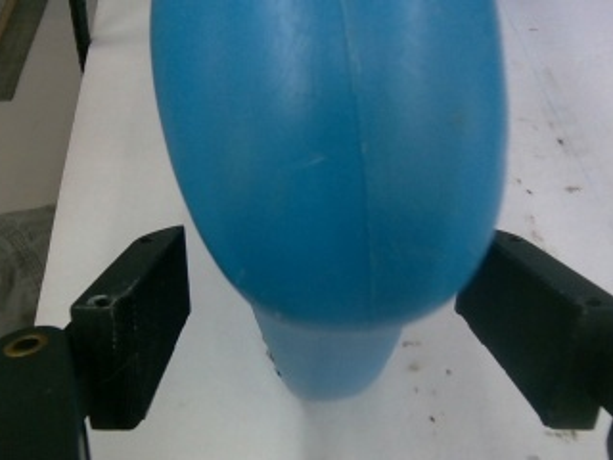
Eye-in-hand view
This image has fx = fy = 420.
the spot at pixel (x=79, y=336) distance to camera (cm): 6.9
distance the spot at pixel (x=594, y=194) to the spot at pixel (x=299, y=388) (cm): 18.5
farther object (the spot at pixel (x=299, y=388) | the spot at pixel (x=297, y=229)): spot at pixel (x=299, y=388)
